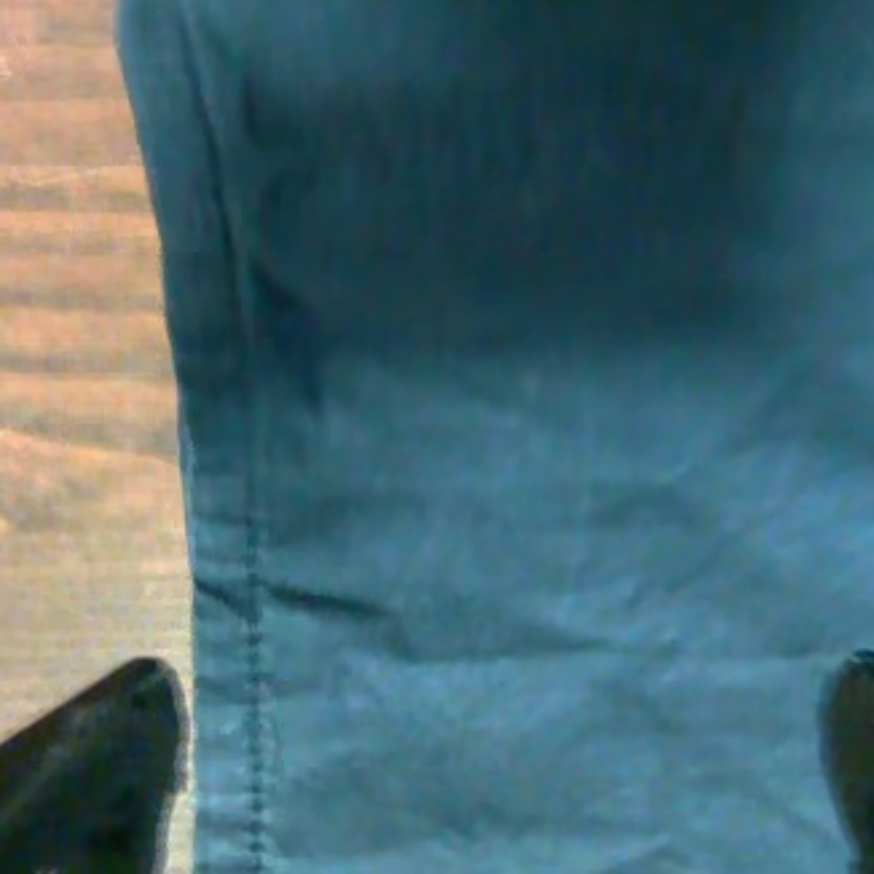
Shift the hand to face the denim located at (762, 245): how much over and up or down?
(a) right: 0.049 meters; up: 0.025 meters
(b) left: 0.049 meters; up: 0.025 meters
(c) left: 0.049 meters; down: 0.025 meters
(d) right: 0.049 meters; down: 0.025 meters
a
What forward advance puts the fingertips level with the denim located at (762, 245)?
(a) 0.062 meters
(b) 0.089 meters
b
